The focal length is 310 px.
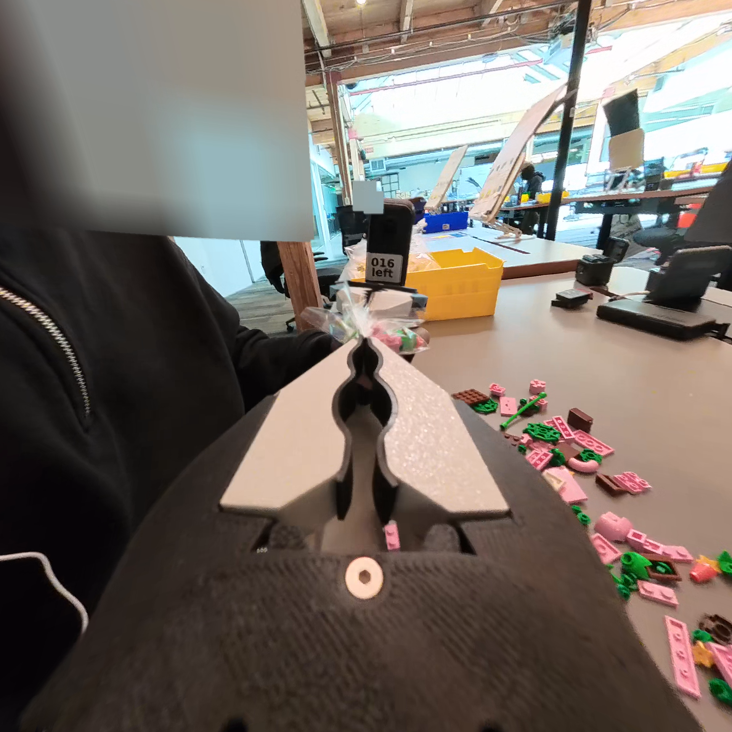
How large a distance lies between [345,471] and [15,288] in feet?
0.79

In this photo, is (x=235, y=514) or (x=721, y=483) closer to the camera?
(x=235, y=514)

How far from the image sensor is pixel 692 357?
38.4cm

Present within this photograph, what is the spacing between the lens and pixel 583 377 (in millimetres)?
376

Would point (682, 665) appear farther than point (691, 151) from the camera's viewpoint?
No

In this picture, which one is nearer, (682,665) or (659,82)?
(682,665)

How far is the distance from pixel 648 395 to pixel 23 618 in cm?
51.8

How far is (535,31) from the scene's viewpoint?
15.710 feet

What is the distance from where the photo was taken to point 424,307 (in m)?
0.27

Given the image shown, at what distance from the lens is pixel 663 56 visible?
4.58 meters

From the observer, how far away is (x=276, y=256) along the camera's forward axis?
2.26m

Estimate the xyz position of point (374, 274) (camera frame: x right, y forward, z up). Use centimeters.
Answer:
(0.9, 33.6, 10.0)

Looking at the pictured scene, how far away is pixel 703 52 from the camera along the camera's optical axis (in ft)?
14.28

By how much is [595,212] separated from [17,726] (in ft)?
11.29

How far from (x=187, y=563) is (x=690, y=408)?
0.43 m

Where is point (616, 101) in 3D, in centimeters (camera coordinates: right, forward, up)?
(172.2, 211.3, 181.9)

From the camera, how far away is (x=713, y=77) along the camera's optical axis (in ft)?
13.67
